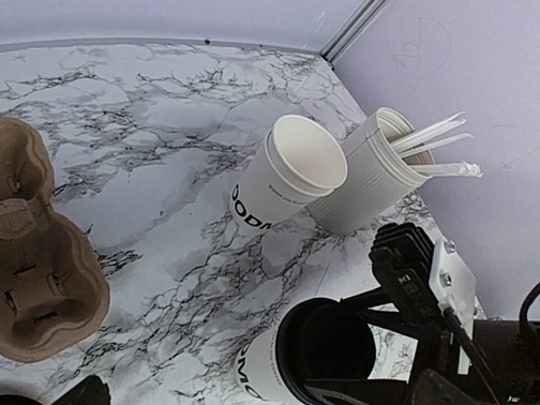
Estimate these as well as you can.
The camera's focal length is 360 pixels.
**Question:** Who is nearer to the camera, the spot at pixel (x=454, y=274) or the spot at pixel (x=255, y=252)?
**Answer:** Looking at the spot at pixel (x=454, y=274) and the spot at pixel (x=255, y=252), what sits nearer the lens is the spot at pixel (x=454, y=274).

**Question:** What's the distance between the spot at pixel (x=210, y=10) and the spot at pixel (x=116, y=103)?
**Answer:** Straight-line distance, the spot at pixel (x=210, y=10) to the spot at pixel (x=116, y=103): 26.1cm.

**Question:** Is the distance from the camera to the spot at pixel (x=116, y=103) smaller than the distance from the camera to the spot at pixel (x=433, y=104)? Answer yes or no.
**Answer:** Yes.

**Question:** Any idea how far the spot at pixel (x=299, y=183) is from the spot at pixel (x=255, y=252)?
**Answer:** The direct distance between the spot at pixel (x=299, y=183) and the spot at pixel (x=255, y=252) works out to 11.9cm.

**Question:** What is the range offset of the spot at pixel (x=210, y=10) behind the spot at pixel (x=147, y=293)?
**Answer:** With the spot at pixel (x=147, y=293) set to zero depth, the spot at pixel (x=210, y=10) sits at 23.0cm.

